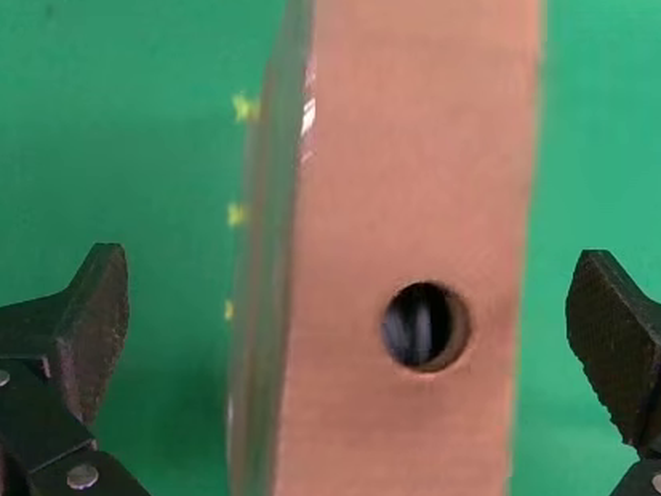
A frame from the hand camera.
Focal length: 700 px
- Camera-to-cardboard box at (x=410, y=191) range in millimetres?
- 145 millimetres
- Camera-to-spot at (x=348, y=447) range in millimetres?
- 144 millimetres
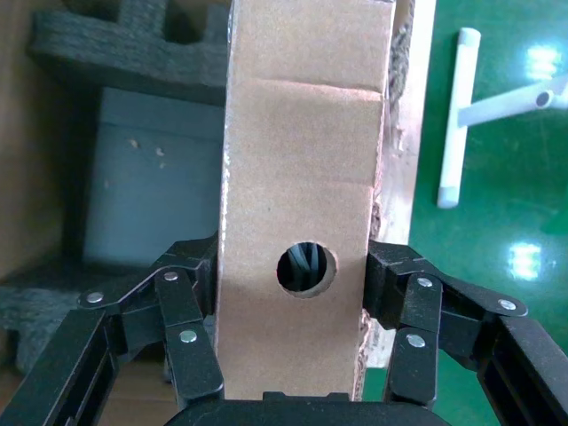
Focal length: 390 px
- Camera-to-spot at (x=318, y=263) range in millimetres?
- 139 millimetres
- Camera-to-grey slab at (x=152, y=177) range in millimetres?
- 445 millimetres
